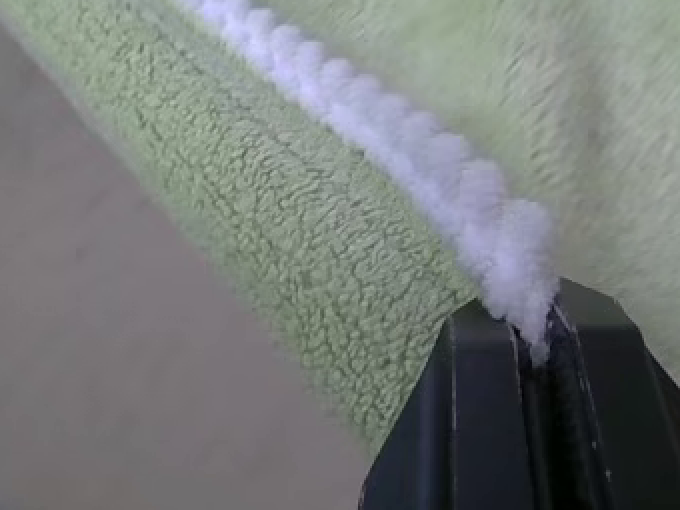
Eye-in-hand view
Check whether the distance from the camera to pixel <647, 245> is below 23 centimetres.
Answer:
Yes.
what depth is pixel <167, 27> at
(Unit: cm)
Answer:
Around 13.1 centimetres.
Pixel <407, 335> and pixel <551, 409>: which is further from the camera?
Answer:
Looks like pixel <407, 335>.
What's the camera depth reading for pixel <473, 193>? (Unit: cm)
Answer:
About 9.9 centimetres.
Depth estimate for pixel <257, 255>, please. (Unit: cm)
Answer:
Looks like 11.0 centimetres.
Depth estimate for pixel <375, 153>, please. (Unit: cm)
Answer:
10.7 centimetres.
